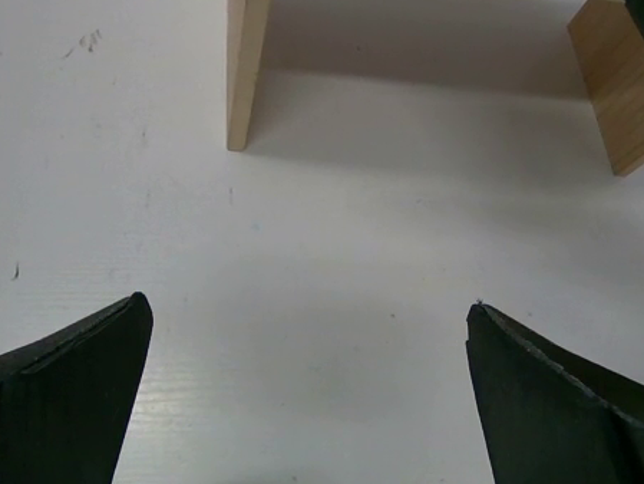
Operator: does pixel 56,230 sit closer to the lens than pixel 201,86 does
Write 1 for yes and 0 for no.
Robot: 1
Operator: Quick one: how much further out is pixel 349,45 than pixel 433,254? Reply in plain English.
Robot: I'd say 7.4 cm.
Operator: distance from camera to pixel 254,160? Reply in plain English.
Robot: Depth: 47.5 cm.
